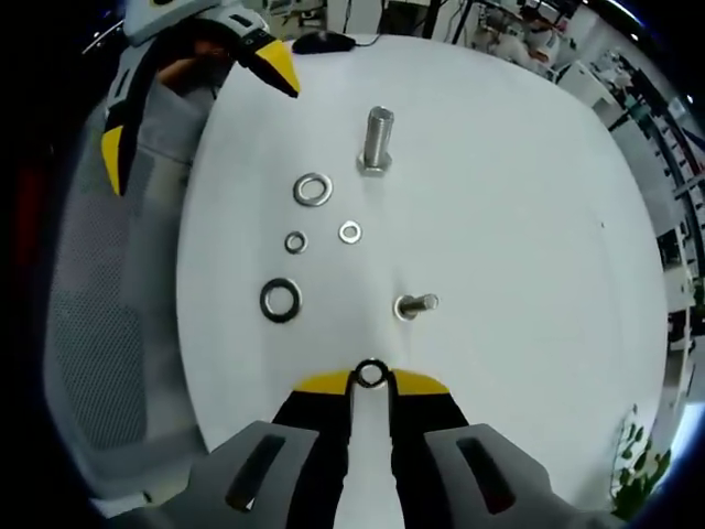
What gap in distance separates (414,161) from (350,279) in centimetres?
13.5

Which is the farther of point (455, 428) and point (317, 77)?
point (317, 77)

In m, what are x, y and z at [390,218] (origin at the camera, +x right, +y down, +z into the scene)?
(0.025, -0.044, 0.197)

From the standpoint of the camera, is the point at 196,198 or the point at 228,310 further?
the point at 196,198

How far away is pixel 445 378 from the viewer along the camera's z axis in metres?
0.168

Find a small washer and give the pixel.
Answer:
[371,374]

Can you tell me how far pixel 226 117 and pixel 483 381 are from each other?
41.9 centimetres

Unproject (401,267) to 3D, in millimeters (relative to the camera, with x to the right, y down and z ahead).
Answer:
(32, -2, 188)

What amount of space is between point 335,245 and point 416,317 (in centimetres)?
8.8

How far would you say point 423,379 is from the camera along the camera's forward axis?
0.092 meters

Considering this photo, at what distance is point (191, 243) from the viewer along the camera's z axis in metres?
0.183

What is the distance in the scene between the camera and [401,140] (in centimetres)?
22.0

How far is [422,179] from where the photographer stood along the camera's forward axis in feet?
0.686

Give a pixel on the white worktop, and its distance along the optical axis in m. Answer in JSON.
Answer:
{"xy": [529, 220], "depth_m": 0.209}

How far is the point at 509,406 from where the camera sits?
0.535ft

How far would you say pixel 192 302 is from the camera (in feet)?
0.561

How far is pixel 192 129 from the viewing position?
0.210 metres

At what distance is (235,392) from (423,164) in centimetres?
27.5

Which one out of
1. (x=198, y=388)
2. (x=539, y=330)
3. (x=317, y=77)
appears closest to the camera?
(x=198, y=388)
